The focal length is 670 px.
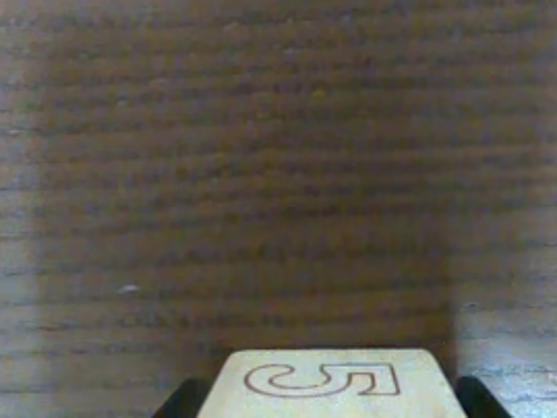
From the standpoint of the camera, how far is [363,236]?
9.7 cm

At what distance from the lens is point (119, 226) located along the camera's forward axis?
0.097 m

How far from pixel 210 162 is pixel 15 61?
0.098 ft

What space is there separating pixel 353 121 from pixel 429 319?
3.1cm

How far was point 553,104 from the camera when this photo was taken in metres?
0.092

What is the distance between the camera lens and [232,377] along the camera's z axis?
0.291 ft

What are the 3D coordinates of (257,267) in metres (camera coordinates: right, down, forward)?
(-0.003, 0.008, 0.098)

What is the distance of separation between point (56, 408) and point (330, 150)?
0.056m

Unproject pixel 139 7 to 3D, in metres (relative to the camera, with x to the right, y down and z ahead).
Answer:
(-0.019, -0.027, 0.091)

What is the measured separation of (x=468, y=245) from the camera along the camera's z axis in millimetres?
97

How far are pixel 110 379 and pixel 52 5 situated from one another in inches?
2.13

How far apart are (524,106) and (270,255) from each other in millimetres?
42

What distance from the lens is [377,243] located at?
9.7 cm

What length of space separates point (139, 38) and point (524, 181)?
58mm

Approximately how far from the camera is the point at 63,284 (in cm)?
9.9

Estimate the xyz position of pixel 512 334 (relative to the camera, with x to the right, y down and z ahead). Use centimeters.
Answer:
(3.5, 1.9, 9.9)

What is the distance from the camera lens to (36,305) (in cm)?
10.0

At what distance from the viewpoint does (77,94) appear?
94mm
